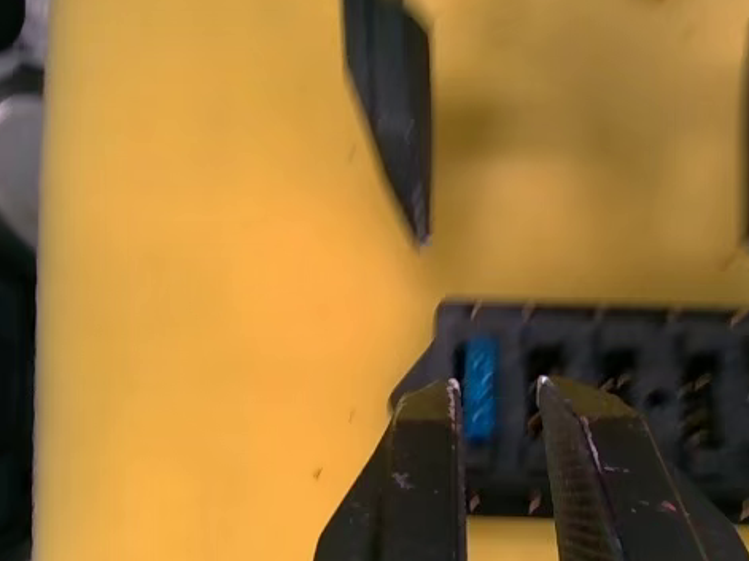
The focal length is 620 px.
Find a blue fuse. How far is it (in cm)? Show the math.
Pixel: (482, 348)
Opposite edges: (478, 442), (481, 338)
Span in pixels = √((481 − 478)² + (442 − 338)²) = 104 px
Actual span ≈ 2.2 cm
Depth = focal length × actual span ÷ span in pixels = 620 × 2.2 ÷ 104 = 13.1 cm
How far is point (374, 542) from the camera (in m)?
0.063
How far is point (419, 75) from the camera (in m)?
0.129
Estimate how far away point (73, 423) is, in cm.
15.2
